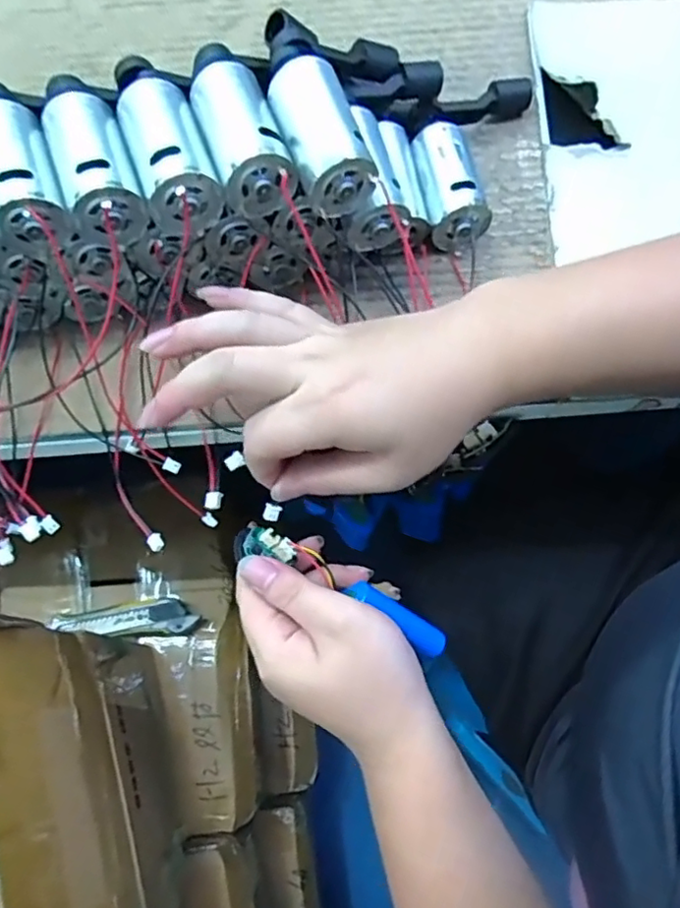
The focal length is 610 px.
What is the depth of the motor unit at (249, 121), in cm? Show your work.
Endpoints: (207, 45), (273, 214)
Actual size ~ 8.8 cm
Size in the image = sqrt((273 - 207)**2 + (214 - 45)**2) = 181 px
Depth = focal length * actual size / size in the image = 610 * 8.8 / 181 = 29.7 cm
